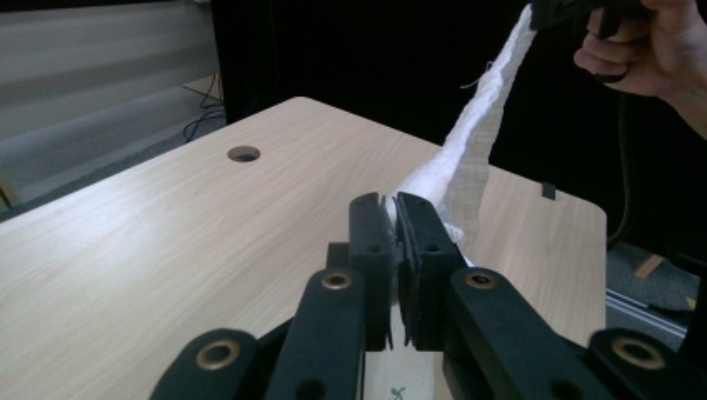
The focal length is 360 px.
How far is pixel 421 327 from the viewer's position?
0.255 feet

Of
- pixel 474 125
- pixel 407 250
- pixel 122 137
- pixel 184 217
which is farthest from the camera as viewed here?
pixel 122 137

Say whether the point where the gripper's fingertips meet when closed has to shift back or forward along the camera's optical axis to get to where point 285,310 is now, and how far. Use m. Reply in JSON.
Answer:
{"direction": "forward", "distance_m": 0.235}

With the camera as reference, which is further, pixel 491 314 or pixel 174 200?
pixel 174 200

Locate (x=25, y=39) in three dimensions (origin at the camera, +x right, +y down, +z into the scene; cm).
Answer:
(-105.5, -51.9, 115.9)

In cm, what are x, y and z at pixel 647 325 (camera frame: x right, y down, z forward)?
(99.2, 42.4, 121.1)

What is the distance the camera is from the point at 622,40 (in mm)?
299

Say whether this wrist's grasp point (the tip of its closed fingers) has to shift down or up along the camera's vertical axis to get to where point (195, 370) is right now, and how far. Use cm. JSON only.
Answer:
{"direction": "down", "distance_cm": 1.7}

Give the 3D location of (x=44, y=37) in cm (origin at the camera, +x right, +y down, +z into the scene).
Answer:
(-102.8, -54.1, 119.4)

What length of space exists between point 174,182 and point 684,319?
1.618 metres

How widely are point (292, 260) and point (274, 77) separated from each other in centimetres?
113.8

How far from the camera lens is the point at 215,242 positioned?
407 millimetres

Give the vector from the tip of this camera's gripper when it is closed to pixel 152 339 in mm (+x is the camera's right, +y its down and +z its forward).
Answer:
(-183, 113, 197)

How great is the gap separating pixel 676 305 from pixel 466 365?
5.654 feet

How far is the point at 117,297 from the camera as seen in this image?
0.338m

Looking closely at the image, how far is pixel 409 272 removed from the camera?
8.4 centimetres

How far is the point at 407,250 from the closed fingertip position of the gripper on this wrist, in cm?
2.7

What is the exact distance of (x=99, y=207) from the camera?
42.8cm

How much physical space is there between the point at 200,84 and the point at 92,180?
2.854 feet

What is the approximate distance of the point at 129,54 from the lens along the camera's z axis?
1.435 meters

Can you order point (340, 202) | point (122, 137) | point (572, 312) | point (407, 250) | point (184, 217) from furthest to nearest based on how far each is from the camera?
1. point (122, 137)
2. point (340, 202)
3. point (184, 217)
4. point (572, 312)
5. point (407, 250)

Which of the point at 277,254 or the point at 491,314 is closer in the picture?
the point at 491,314

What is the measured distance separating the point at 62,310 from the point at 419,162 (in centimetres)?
49.1

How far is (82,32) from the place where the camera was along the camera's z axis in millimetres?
1276

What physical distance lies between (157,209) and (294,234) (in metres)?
0.171

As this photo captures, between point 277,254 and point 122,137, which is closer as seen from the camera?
point 277,254

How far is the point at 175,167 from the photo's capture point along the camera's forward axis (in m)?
0.510
